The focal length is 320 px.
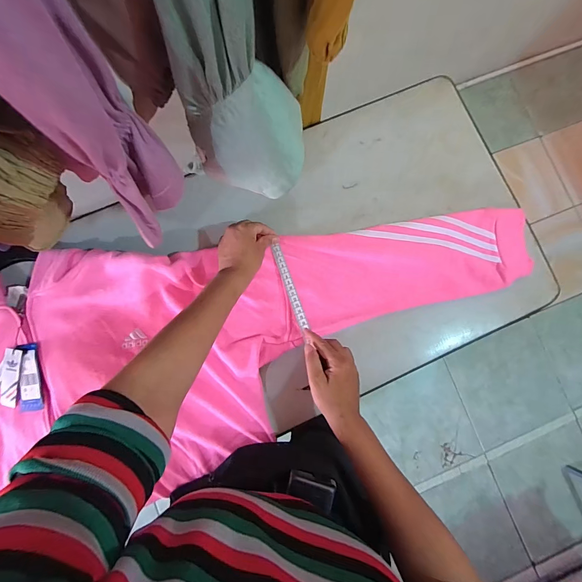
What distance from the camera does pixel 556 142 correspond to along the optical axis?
1.33 meters

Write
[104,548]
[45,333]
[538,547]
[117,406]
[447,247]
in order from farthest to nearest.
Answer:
[538,547] → [447,247] → [45,333] → [117,406] → [104,548]

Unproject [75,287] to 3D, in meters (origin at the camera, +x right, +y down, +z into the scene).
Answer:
(-0.319, -0.005, 0.475)

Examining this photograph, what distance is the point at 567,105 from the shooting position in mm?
1321

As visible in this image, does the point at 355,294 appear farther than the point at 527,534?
No

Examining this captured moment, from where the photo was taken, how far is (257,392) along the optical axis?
0.50 metres

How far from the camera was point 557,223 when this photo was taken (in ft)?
4.43

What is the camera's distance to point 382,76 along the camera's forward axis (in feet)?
4.28

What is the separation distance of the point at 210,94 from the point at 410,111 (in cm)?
49.4

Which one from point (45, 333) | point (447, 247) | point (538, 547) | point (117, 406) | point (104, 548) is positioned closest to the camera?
point (104, 548)

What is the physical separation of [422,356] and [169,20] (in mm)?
531

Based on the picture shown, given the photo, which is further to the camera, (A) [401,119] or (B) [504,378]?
(B) [504,378]

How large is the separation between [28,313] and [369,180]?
0.58 metres

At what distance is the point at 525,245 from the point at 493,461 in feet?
3.46

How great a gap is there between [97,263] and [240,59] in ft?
1.35

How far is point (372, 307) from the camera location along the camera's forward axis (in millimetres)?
529

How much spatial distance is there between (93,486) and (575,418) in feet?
5.39

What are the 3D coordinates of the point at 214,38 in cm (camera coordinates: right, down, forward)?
(-3.8, -12.6, 16.0)

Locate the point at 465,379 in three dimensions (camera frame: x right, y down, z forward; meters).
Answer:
(0.676, 0.341, 1.243)

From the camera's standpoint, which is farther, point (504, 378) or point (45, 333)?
point (504, 378)

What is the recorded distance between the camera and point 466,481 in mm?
1203

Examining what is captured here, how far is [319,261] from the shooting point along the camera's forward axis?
528 millimetres

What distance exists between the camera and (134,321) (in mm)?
494
